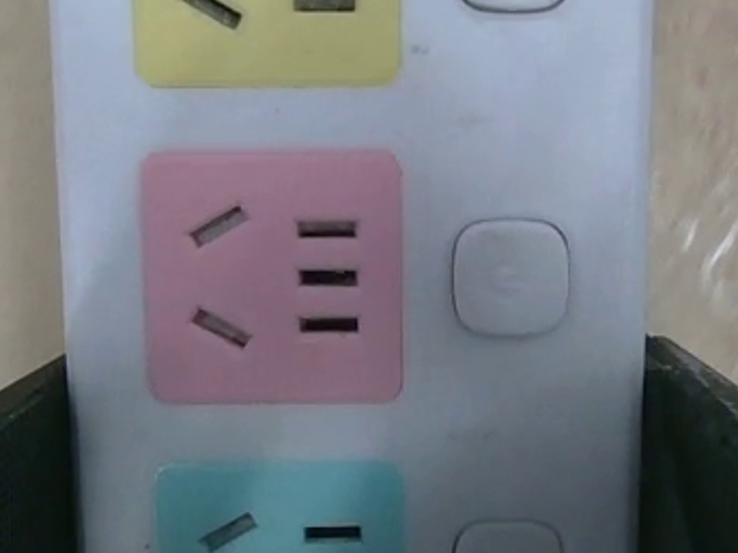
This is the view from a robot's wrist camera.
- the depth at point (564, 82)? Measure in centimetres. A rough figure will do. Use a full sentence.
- The distance from the camera to point (564, 82) is 11 cm.
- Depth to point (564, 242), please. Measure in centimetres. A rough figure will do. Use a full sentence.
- Point (564, 242) is at a depth of 12 cm.
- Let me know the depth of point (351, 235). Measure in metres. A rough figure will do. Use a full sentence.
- Point (351, 235) is at a depth of 0.12 m.
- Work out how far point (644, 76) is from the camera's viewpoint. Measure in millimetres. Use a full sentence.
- The distance from the camera to point (644, 76) is 113 mm.
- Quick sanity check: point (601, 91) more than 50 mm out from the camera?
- Yes.
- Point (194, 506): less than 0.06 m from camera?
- No.
